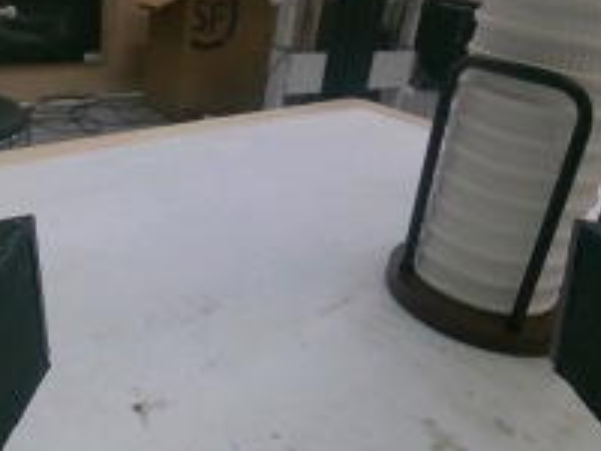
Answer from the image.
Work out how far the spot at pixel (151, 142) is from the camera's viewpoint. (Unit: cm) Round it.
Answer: 51
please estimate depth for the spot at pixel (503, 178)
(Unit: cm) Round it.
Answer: 30
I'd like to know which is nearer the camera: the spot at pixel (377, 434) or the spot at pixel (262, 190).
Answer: spot at pixel (377, 434)
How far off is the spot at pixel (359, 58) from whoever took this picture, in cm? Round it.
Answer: 155
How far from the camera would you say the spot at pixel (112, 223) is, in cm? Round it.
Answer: 37
